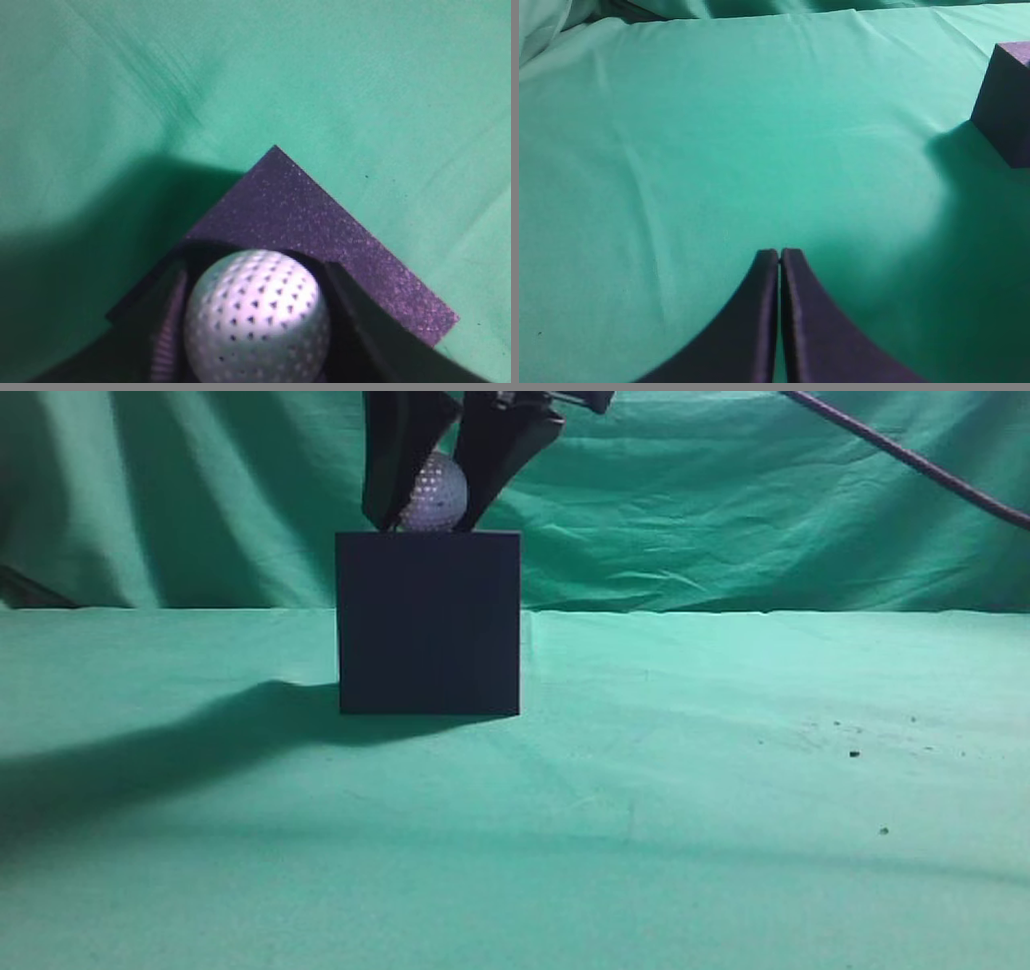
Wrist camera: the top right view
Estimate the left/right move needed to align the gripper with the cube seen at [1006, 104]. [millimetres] 182 mm right
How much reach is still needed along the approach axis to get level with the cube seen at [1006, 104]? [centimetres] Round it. about 22 cm
